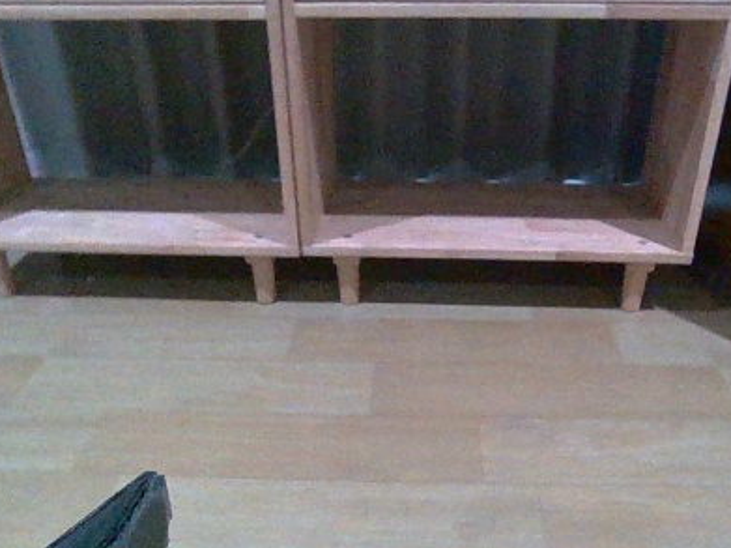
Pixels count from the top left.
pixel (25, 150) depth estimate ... 140.9 centimetres.
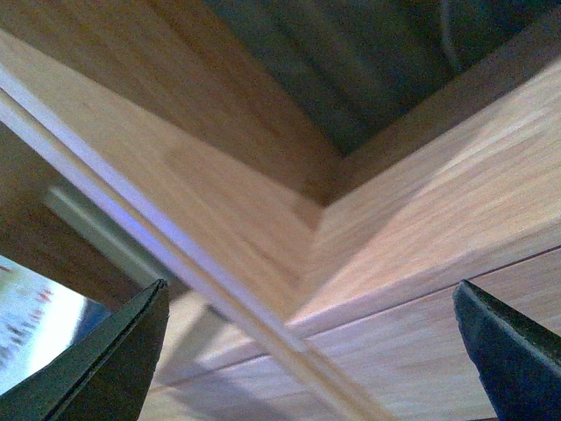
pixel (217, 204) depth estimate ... 28.6 centimetres.
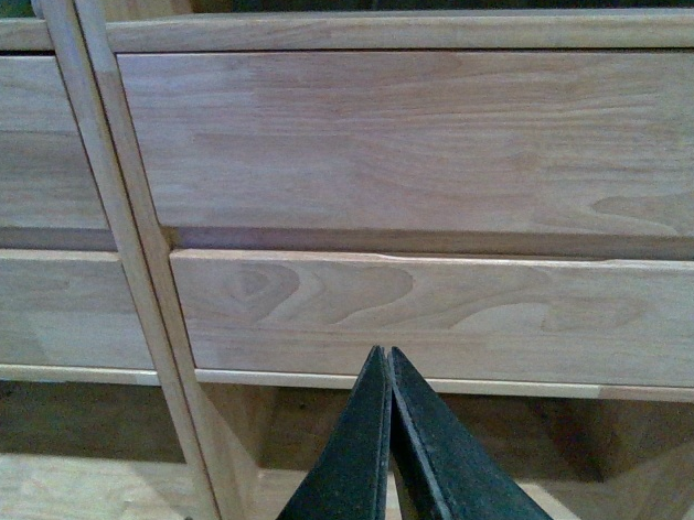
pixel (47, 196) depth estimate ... 36.7 centimetres.
